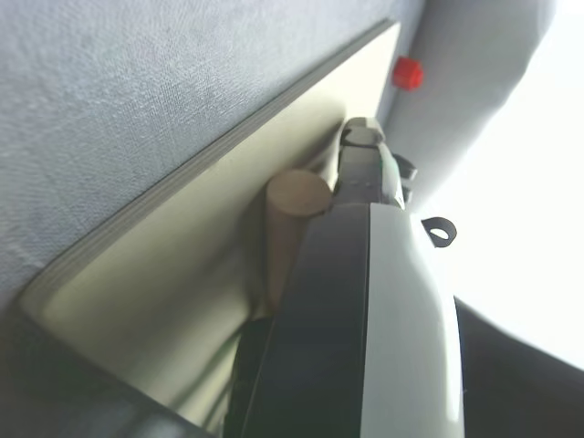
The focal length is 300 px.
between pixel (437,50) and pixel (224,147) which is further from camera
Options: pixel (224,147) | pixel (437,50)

pixel (437,50)

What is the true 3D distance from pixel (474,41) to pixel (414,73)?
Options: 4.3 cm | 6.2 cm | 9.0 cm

6.2 cm

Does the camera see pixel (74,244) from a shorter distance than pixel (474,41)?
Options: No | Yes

Yes

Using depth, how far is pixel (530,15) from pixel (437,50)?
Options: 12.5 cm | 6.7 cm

6.7 cm

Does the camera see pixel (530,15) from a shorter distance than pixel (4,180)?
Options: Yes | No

No

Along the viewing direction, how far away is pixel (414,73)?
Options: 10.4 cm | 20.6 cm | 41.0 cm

20.6 cm

